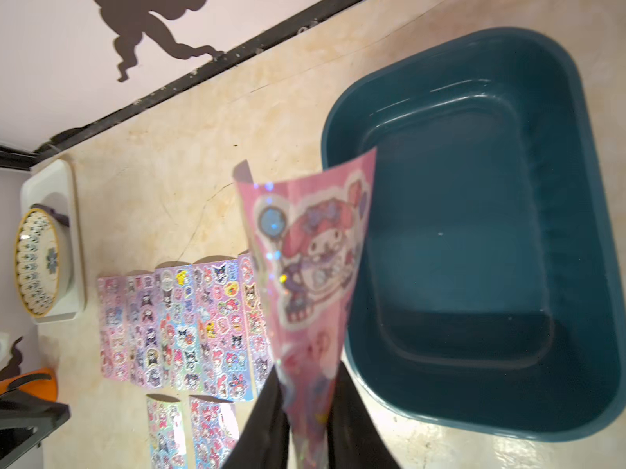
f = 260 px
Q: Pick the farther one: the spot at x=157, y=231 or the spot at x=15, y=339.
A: the spot at x=15, y=339
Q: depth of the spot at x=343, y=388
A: 8.1 centimetres
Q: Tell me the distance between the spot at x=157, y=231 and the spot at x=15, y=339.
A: 55.0 centimetres
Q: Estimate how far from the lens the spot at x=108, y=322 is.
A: 46.1 centimetres
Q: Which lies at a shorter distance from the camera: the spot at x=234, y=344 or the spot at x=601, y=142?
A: the spot at x=601, y=142
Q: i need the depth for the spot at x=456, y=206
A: 23.2 centimetres
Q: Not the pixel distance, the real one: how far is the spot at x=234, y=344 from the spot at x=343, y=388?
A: 30.3 centimetres
